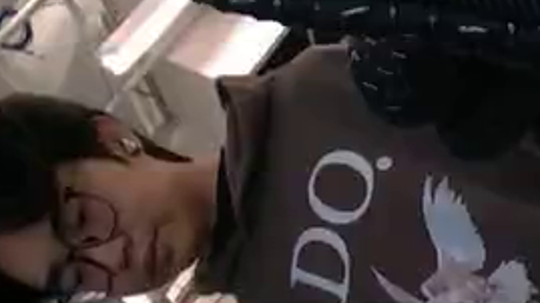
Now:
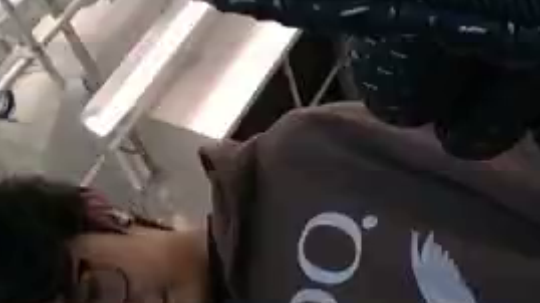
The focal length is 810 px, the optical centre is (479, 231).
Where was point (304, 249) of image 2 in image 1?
[314, 187]
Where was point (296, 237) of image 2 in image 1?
[307, 174]
